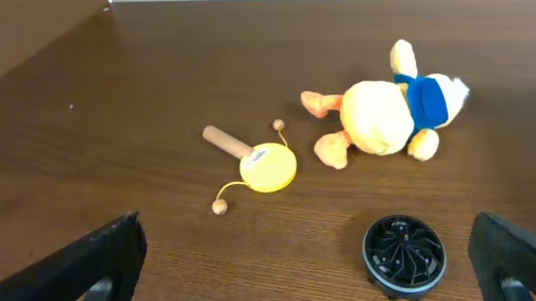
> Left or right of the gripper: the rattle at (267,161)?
Left.
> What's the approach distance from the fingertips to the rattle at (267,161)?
Around 186 mm.
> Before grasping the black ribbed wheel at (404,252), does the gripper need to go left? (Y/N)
N.
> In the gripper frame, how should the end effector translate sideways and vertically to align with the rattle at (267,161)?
Left 38 mm, then down 104 mm.
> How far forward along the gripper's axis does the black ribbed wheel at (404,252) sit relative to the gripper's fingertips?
Around 86 mm.
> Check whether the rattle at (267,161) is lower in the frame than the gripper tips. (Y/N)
N.
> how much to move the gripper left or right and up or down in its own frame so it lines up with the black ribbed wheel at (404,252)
Right 60 mm, then down 105 mm.
